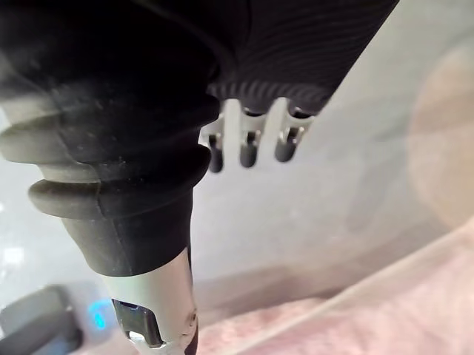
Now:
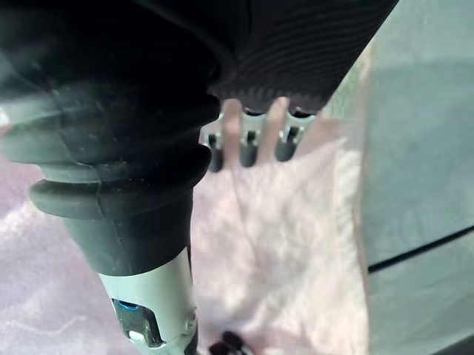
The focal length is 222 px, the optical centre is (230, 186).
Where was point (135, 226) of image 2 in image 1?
on the gripper
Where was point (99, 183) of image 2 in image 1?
on the gripper
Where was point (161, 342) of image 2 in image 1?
on the gripper
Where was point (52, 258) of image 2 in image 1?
out of view
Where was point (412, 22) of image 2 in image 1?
[457, 117]
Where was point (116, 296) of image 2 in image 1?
on the gripper
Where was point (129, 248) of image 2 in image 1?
on the gripper
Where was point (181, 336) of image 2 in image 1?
on the gripper
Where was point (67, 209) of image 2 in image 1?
on the gripper
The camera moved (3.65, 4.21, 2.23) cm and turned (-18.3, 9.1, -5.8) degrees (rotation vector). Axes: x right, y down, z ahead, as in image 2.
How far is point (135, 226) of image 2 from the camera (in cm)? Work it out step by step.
Match in image 1: it moves with the camera, so can't triangulate
Estimated depth ≈ 6.4 cm
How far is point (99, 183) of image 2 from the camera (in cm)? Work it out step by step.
Match in image 1: it moves with the camera, so can't triangulate
Estimated depth ≈ 5.5 cm
